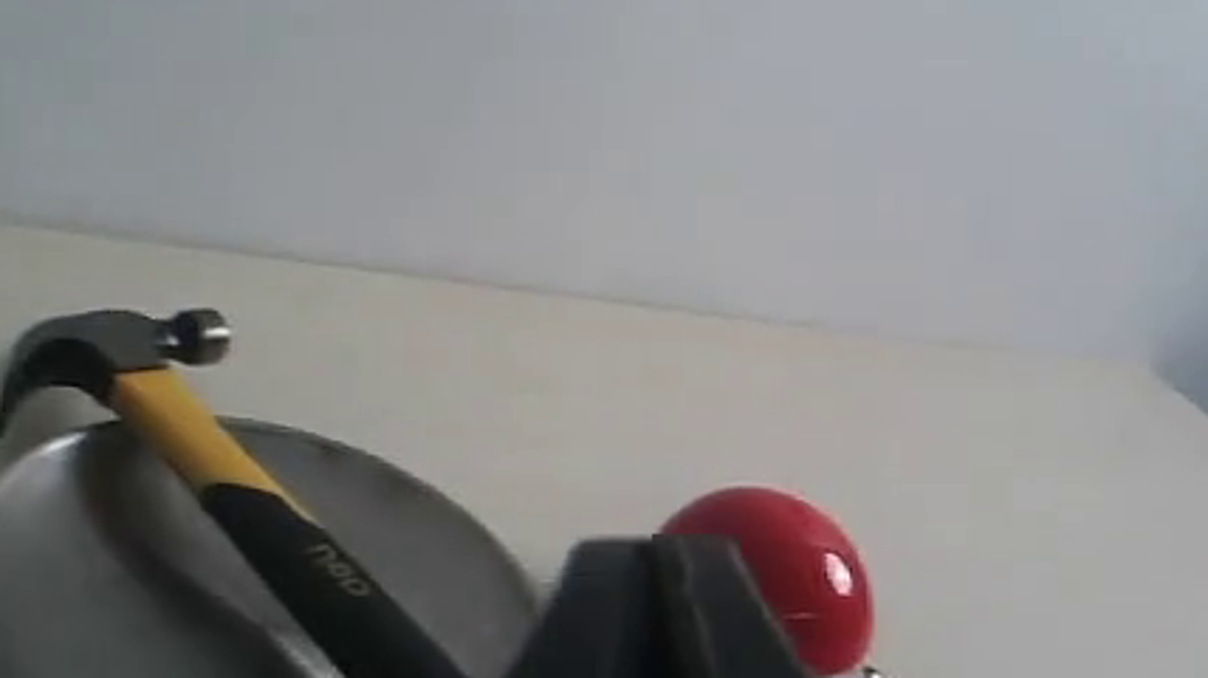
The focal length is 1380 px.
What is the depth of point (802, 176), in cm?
85.2
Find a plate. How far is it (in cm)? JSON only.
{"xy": [77, 634], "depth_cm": 43.6}
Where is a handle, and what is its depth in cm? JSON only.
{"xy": [365, 634], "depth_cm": 43.2}
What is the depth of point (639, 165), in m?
0.788
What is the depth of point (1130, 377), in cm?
111.2
